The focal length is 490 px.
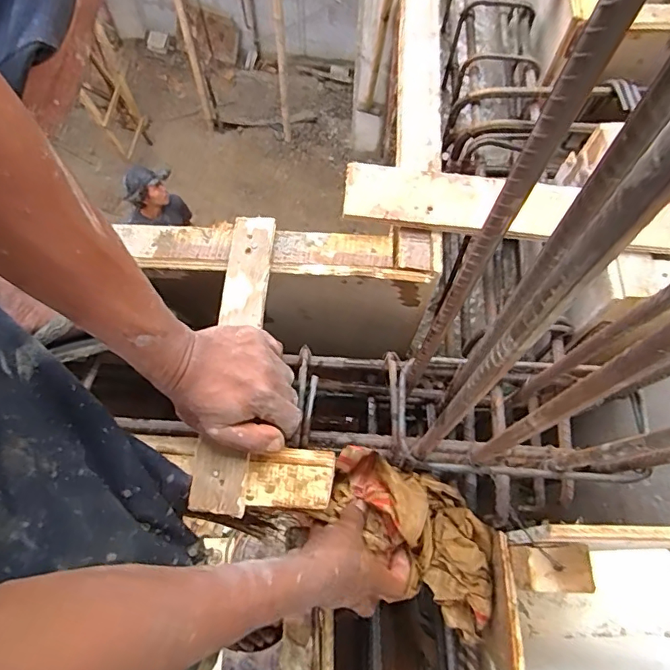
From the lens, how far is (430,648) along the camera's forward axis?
2.063 ft

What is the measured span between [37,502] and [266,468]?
0.170m

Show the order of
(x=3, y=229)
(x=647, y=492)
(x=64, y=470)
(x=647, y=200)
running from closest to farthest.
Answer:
(x=647, y=200) < (x=3, y=229) < (x=64, y=470) < (x=647, y=492)

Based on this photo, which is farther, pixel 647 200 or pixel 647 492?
pixel 647 492

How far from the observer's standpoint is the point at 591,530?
411mm

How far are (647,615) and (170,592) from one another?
77.6cm

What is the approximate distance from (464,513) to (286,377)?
23.4cm

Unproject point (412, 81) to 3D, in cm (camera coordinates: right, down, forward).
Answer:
(9.5, -31.3, 60.9)

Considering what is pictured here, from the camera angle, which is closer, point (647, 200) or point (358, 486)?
point (647, 200)

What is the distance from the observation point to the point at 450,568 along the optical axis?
51.0 centimetres

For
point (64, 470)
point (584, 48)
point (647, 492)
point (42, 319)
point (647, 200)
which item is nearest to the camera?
point (647, 200)

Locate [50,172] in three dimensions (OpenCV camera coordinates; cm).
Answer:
(-16.0, -9.1, 27.7)

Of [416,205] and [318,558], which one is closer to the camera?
[318,558]

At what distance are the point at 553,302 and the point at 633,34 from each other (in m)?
0.701

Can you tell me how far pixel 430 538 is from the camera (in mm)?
514

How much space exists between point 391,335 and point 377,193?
0.652ft

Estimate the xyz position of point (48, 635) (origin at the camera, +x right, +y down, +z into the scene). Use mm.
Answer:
(-153, 160, 264)

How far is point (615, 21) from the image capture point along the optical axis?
0.527 ft

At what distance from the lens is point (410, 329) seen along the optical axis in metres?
0.621

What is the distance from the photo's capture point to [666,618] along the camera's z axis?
0.757 meters

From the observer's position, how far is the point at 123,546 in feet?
1.238

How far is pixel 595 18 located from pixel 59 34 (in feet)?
1.374

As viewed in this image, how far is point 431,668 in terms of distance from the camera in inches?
24.76
